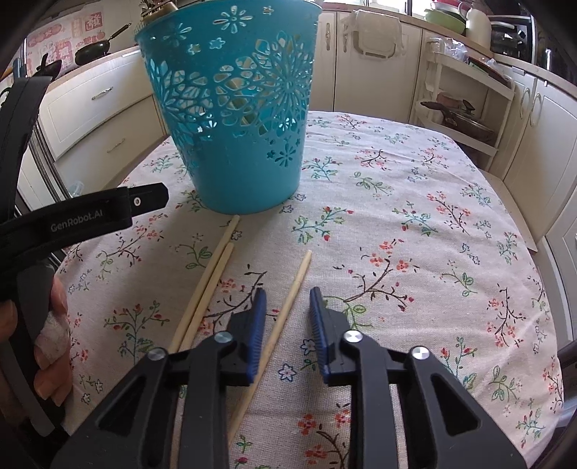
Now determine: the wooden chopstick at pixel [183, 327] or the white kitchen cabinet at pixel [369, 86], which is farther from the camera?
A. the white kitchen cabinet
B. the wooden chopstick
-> A
